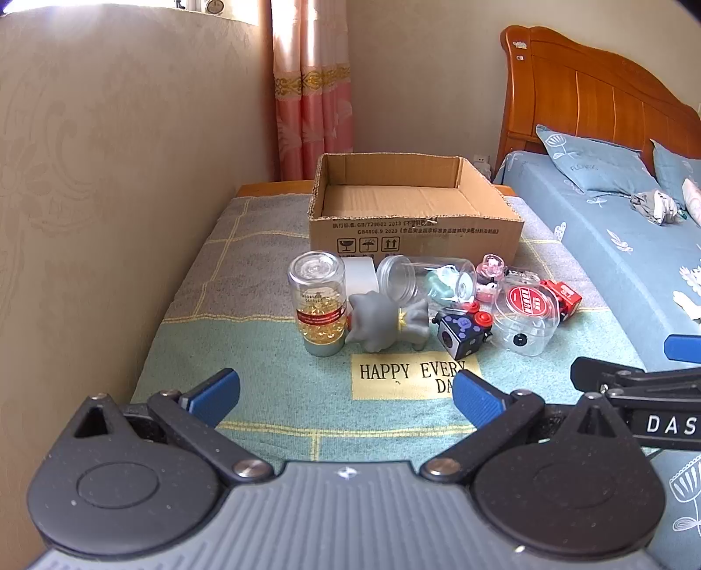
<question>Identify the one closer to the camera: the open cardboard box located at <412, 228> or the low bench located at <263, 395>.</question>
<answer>The low bench</answer>
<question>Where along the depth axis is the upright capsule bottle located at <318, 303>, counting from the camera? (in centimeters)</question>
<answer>25.4 cm</answer>
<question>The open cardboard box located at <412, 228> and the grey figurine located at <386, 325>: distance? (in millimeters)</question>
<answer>121 mm</answer>
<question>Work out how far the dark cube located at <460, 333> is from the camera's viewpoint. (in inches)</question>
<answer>11.1 in</answer>
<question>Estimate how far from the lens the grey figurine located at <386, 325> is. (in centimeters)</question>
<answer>28.2 cm</answer>
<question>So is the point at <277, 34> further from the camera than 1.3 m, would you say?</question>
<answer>No</answer>
